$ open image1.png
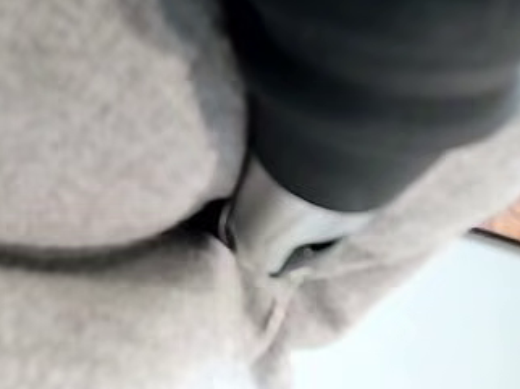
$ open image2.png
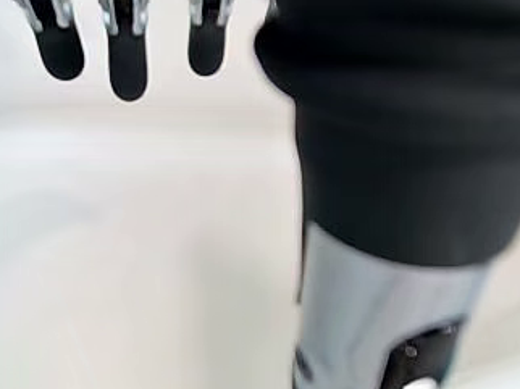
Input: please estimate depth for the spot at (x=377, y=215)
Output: ~0.060m
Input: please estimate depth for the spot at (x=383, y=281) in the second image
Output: ~0.063m
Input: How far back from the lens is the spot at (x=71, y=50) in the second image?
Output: ~0.165m
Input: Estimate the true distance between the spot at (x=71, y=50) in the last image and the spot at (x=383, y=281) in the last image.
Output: ~0.144m
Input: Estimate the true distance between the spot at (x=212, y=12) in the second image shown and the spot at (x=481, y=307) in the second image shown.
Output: ~0.441m
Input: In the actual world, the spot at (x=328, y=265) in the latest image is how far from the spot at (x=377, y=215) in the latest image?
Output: ~0.011m
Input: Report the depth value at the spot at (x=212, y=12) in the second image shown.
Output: ~0.149m
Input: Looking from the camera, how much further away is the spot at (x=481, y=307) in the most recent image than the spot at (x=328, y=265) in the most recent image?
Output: ~0.434m
